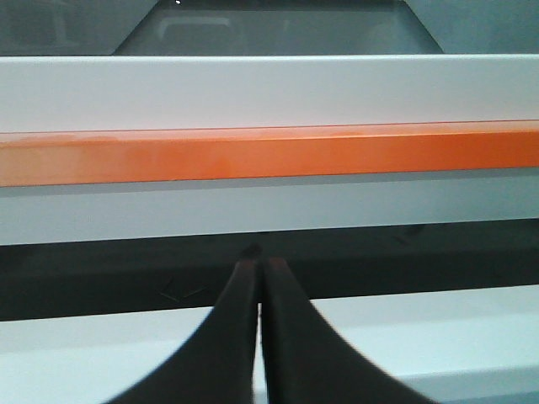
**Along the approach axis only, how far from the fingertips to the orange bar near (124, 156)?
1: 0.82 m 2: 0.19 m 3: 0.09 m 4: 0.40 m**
3: 0.09 m

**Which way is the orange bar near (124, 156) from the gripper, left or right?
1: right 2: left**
2: left

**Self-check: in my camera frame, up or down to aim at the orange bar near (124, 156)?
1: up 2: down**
1: up

